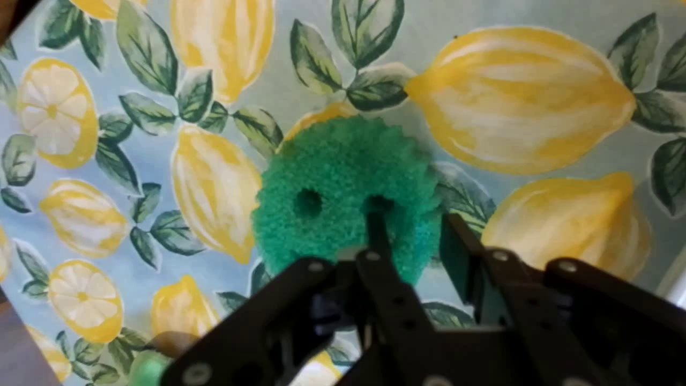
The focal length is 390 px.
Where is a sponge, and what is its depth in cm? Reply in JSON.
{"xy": [332, 177], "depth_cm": 18.5}
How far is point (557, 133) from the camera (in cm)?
18.3
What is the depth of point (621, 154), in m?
0.177
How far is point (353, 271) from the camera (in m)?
0.126
